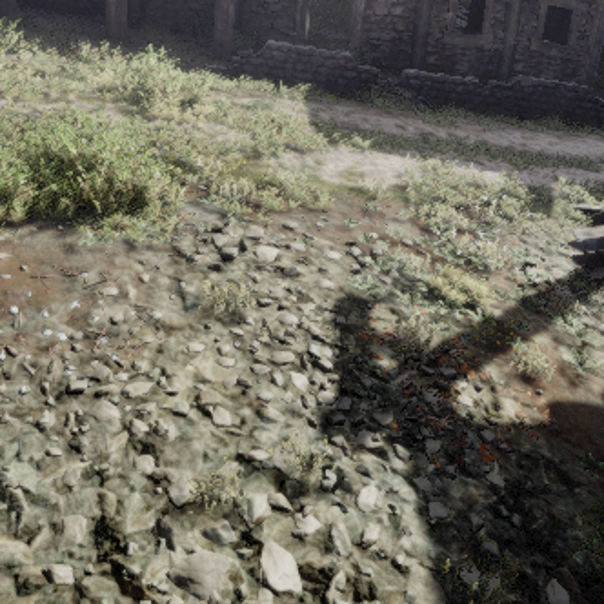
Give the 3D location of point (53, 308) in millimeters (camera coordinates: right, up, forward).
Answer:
(-2012, -19, 4803)

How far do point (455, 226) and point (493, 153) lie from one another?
297cm

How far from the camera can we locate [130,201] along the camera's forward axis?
6.34 m

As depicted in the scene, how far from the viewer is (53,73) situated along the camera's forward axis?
30.6 ft

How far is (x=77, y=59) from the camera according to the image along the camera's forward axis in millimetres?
10134

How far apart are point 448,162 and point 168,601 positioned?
24.6 feet

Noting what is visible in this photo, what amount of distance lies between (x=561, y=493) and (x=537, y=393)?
3.13ft

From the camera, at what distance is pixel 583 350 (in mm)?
5619

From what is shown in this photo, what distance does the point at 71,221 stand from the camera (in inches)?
233

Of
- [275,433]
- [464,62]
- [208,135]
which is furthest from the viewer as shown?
[464,62]

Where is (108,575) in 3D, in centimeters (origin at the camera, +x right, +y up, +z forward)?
(-100, -138, 328)

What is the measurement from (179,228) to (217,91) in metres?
4.93

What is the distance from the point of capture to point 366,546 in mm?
3638

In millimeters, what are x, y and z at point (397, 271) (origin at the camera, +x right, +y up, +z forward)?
(1021, 356, 6220)

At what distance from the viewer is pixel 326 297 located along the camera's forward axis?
561cm

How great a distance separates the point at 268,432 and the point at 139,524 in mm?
1024

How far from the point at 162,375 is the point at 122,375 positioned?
0.93 ft

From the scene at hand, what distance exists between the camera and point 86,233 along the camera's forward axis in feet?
19.0

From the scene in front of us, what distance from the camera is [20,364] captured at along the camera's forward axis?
423 cm

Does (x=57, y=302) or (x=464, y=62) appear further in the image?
(x=464, y=62)

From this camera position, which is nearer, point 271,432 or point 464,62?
point 271,432

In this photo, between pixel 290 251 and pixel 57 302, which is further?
pixel 290 251

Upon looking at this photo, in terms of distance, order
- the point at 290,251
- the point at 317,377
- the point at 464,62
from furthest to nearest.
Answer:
the point at 464,62 > the point at 290,251 > the point at 317,377
